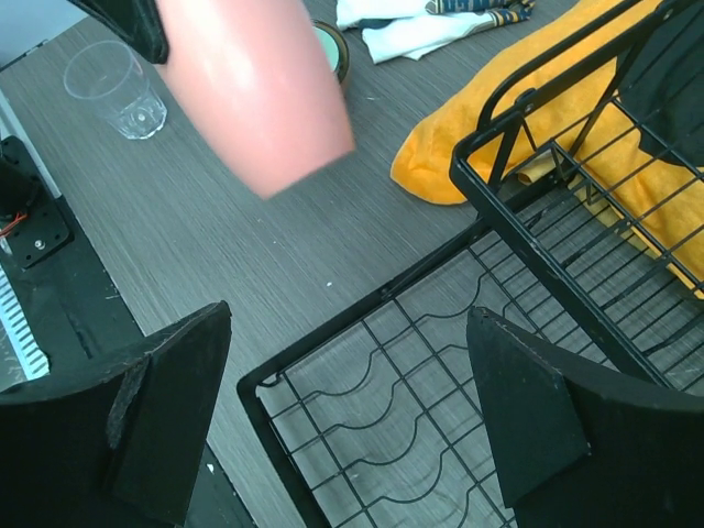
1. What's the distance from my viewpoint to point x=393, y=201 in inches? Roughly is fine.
roughly 19 in
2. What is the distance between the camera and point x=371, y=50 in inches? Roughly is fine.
roughly 21 in
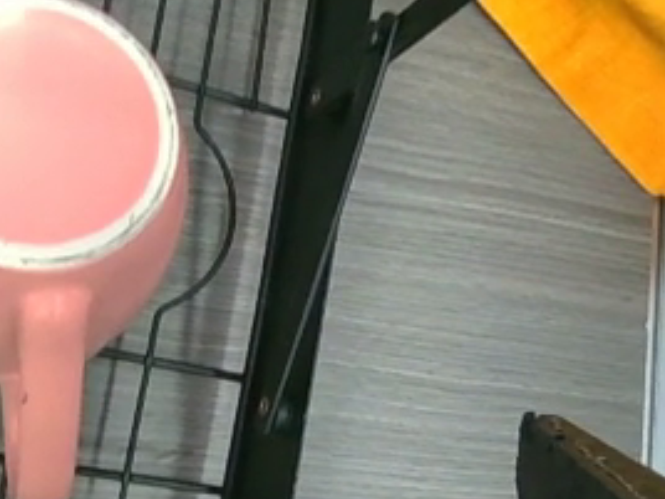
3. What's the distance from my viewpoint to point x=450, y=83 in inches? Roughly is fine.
roughly 15 in
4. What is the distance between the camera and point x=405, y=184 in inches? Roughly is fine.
roughly 14 in
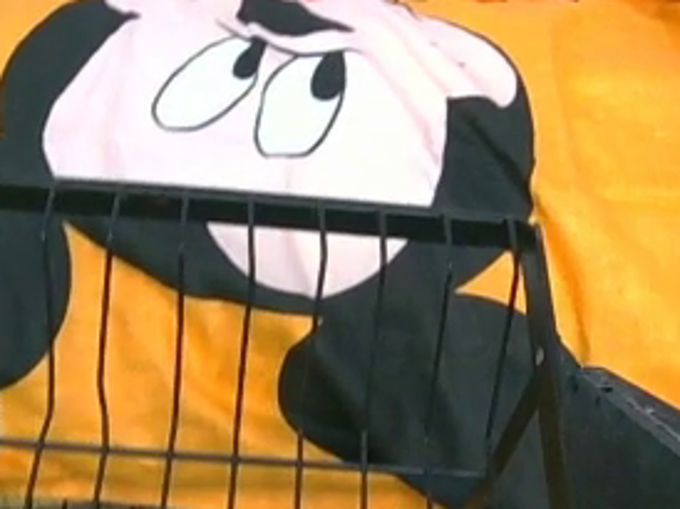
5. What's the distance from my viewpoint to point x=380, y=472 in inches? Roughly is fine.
roughly 16 in
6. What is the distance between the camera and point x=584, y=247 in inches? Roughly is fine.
roughly 17 in
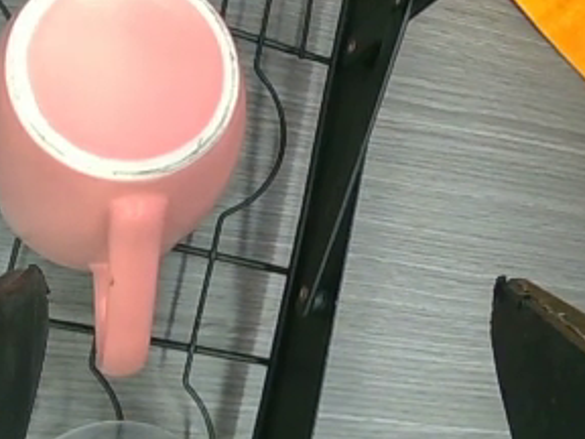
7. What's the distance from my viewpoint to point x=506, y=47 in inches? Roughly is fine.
roughly 15 in
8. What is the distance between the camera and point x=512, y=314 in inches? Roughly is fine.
roughly 5 in
